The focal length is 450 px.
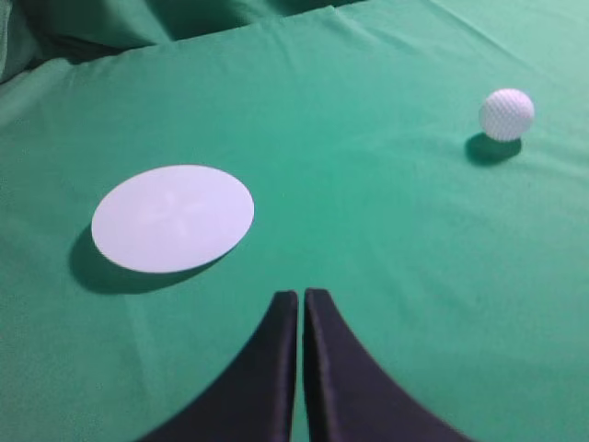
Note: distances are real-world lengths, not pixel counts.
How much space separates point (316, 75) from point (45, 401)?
1.304 feet

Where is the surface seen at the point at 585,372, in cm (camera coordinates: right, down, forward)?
(14.0, 8.0, 22.0)

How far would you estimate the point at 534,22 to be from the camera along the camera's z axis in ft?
1.75

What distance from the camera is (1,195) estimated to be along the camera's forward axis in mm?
398

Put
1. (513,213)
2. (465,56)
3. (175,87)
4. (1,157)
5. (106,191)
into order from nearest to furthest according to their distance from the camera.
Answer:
(513,213), (106,191), (1,157), (465,56), (175,87)

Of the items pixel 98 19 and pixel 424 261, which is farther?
pixel 98 19

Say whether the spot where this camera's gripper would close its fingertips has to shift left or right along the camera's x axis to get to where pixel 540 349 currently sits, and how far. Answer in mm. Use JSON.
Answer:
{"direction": "right", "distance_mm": 123}

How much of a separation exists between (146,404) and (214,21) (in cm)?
57.4

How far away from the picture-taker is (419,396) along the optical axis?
22.1 cm

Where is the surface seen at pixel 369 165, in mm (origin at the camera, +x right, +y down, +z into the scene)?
(61, -33, 366)

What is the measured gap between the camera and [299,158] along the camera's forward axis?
38.7 cm

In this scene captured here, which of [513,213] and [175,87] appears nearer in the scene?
[513,213]

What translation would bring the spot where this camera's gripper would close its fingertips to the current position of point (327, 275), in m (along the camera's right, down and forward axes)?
(0.018, 0.012, 0.164)

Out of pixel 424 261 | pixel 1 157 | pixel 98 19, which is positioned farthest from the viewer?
pixel 98 19

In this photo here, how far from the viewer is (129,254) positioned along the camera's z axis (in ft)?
1.01

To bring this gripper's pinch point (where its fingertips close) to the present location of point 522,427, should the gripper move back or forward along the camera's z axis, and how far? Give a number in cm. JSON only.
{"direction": "forward", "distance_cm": 8.4}

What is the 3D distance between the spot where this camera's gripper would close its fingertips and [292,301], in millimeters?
16

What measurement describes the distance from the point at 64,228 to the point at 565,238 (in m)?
0.35

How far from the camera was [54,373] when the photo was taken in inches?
10.03

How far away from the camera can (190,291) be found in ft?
0.95

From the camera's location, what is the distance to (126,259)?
30.5cm

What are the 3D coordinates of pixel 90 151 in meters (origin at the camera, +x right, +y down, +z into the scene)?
(-0.196, -0.052, 0.439)

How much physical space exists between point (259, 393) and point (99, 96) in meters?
0.54

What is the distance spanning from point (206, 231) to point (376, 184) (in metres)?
0.13

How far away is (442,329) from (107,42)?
60.2 cm

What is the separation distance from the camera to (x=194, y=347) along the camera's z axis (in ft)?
0.84

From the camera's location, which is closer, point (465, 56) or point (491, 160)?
point (491, 160)
